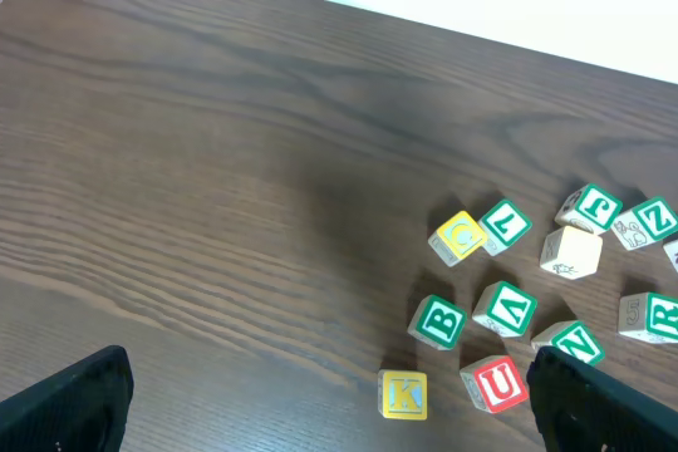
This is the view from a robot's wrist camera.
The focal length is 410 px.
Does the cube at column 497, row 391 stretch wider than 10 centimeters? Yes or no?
no
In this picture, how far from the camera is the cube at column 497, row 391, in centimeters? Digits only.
28.0
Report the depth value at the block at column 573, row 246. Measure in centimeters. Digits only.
30.9
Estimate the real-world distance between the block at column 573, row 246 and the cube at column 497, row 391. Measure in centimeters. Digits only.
12.4
